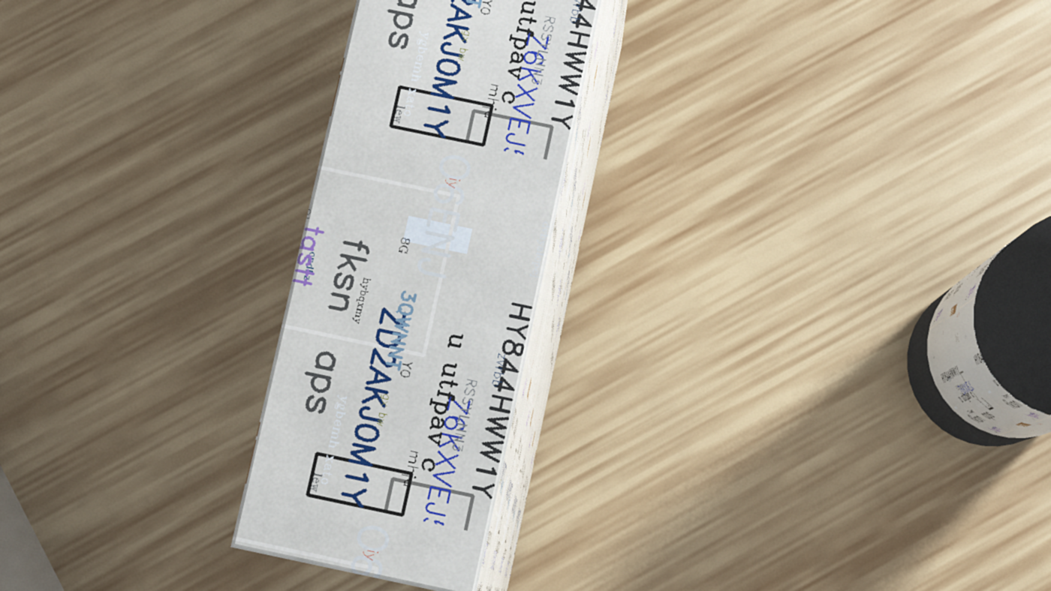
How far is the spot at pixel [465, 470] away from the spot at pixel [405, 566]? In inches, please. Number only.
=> 0.9
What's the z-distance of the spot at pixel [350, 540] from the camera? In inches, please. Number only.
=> 16.2
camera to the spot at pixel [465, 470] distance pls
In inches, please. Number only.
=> 16.3
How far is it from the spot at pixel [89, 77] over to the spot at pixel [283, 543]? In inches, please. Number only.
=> 14.8
